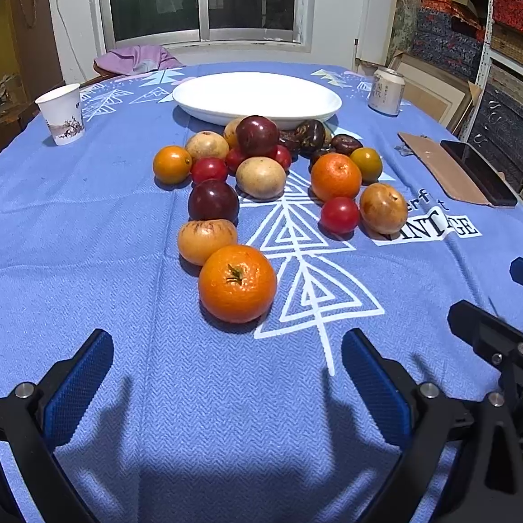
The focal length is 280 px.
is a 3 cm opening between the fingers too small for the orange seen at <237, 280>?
yep
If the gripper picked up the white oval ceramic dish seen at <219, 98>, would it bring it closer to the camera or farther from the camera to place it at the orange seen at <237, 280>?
closer
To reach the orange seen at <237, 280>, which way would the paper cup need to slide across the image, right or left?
right
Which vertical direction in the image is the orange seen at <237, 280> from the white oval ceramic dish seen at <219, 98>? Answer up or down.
down
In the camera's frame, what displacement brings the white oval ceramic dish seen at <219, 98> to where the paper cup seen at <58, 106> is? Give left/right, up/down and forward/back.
left by 22.9 cm, then down by 5.0 cm, then back by 11.1 cm
